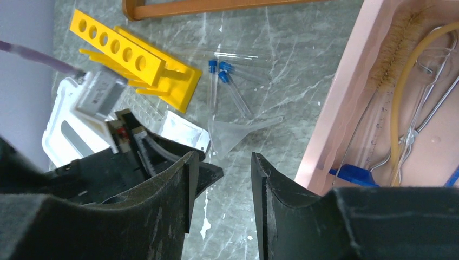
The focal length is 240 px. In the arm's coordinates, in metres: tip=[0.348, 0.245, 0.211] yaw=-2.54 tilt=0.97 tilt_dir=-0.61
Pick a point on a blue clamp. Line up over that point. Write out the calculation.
Blue clamp: at (352, 176)
Spot straight below the gripper: (296, 144)
Error right in the image ≈ 0.072 m
Error up in the image ≈ -0.030 m
Image right, in the arm's axes = (cos(yaw), sin(yaw)) = (cos(-2.54), sin(-2.54)) = (-0.824, -0.566)
Image up, in the arm's axes = (-sin(yaw), cos(yaw)) = (0.566, -0.824)
Move = error right × image right + error up × image up = 0.072 × (-0.824, -0.566) + (-0.030) × (0.566, -0.824) = (-0.076, -0.016) m
New position = tip + move = (0.348, 0.245) + (-0.076, -0.016) = (0.272, 0.229) m
Length of the move = √((-0.076)² + (-0.016)²) = 0.078 m
Already lined up (within 0.02 m)? 0.078 ≥ 0.02, so no
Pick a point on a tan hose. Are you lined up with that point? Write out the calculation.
Tan hose: at (396, 104)
Spot straight below the gripper: (296, 144)
Error right in the image ≈ 0.117 m
Error up in the image ≈ 0.050 m
Image right, in the arm's axes = (cos(yaw), sin(yaw)) = (cos(-2.54), sin(-2.54)) = (-0.824, -0.566)
Image up, in the arm's axes = (-sin(yaw), cos(yaw)) = (0.566, -0.824)
Move = error right × image right + error up × image up = 0.117 × (-0.824, -0.566) + 0.050 × (0.566, -0.824) = (-0.068, -0.107) m
New position = tip + move = (0.348, 0.245) + (-0.068, -0.107) = (0.280, 0.138) m
Length of the move = √((-0.068)² + (-0.107)²) = 0.127 m
Lined up (within 0.02 m)? 0.127 ≥ 0.02, so no
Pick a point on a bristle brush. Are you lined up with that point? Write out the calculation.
Bristle brush: at (394, 59)
Spot straight below the gripper: (296, 144)
Error right in the image ≈ 0.112 m
Error up in the image ≈ 0.093 m
Image right, in the arm's axes = (cos(yaw), sin(yaw)) = (cos(-2.54), sin(-2.54)) = (-0.824, -0.566)
Image up, in the arm's axes = (-sin(yaw), cos(yaw)) = (0.566, -0.824)
Move = error right × image right + error up × image up = 0.112 × (-0.824, -0.566) + 0.093 × (0.566, -0.824) = (-0.040, -0.140) m
New position = tip + move = (0.348, 0.245) + (-0.040, -0.140) = (0.308, 0.105) m
Length of the move = √((-0.040)² + (-0.140)²) = 0.146 m
Lined up (within 0.02 m)? 0.146 ≥ 0.02, so no
